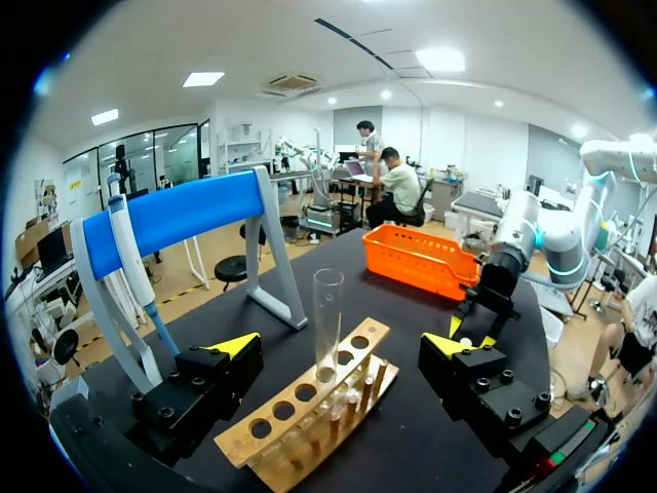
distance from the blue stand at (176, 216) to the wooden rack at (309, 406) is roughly 25.5 centimetres
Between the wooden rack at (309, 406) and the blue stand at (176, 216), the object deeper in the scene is the blue stand.
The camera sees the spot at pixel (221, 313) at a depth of 39.2 centimetres.
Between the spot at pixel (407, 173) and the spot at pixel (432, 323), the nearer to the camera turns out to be the spot at pixel (432, 323).
